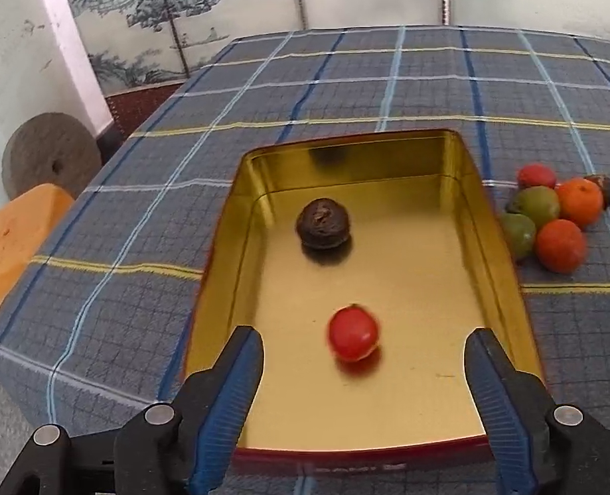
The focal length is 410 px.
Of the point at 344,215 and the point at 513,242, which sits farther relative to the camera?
the point at 344,215

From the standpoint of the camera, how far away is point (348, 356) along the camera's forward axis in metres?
0.227

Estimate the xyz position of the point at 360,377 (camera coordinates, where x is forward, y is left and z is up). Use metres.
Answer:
(0.230, -0.031, -0.077)

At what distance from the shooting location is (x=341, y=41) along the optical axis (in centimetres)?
61.5

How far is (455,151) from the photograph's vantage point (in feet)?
0.990

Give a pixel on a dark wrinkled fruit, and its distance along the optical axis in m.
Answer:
[324, 223], 0.292 m

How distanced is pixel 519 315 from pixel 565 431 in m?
0.141

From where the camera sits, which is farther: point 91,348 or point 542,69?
point 542,69

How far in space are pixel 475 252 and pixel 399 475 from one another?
0.160m

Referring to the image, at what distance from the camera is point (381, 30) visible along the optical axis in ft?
2.067

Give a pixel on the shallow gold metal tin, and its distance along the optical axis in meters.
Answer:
(500, 243), 0.218 meters

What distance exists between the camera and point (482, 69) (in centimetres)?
46.8

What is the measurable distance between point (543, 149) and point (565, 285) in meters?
0.167

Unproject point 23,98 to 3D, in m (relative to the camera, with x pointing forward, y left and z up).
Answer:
(1.282, 1.166, 0.569)

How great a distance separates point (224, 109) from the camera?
0.502 meters

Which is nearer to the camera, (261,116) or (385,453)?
(385,453)

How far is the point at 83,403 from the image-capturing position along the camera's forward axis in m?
0.247

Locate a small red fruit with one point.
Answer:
[354, 332]

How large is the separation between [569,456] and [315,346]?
0.652 feet

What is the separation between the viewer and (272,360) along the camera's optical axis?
24.8 cm
